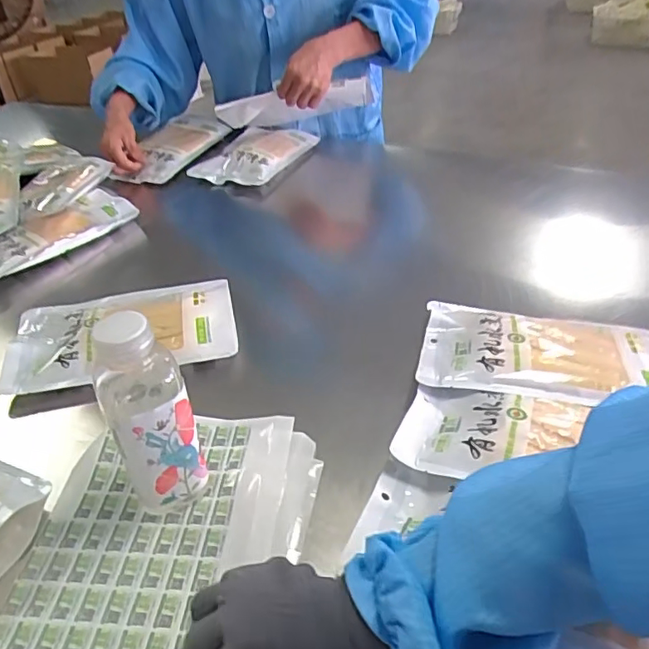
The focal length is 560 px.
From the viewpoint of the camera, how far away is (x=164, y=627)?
40.6 centimetres

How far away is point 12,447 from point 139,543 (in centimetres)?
21.1

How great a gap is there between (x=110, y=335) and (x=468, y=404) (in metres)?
0.33

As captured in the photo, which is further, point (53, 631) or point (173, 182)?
point (173, 182)

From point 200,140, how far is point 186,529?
0.85 m

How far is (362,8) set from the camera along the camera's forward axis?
3.238 ft

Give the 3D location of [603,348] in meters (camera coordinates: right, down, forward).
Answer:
(0.292, 0.025, 0.587)

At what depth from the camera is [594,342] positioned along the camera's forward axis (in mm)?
594

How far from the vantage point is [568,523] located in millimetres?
295

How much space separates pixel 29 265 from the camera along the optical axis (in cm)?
78.1

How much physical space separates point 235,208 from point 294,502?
0.81m

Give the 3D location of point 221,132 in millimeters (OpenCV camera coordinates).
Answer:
(-219, -407, 1188)

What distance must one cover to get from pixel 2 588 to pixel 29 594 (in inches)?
1.38

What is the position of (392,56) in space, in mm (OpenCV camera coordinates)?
(126, -502, 1048)

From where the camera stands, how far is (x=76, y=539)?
46.6 cm

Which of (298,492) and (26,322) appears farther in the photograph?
(26,322)

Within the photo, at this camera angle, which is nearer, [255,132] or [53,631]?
[53,631]

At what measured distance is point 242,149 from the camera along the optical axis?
1.06m

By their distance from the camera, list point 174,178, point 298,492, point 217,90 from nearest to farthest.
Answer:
point 298,492 < point 174,178 < point 217,90

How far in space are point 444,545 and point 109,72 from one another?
104.9cm

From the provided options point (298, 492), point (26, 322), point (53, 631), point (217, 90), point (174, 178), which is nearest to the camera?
point (53, 631)

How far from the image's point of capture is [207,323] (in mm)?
644

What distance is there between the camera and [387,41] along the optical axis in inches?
39.33
